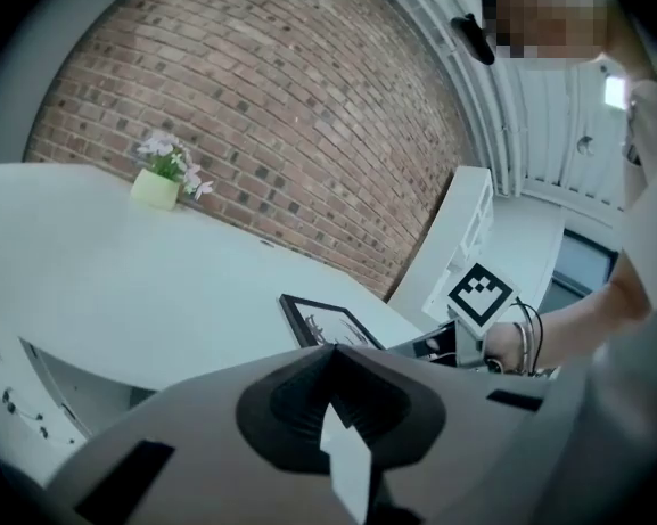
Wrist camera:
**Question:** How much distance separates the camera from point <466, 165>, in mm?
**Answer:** Close to 1265 mm.

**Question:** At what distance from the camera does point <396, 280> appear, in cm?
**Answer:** Maybe 129.7 cm.

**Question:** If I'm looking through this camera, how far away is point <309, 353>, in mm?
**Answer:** It's about 95 mm away.

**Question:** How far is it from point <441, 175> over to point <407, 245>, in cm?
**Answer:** Roughly 62.7 cm in a straight line.

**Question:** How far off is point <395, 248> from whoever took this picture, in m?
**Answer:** Roughly 1.132 m from the viewpoint.

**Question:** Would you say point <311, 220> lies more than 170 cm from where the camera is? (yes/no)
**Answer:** No

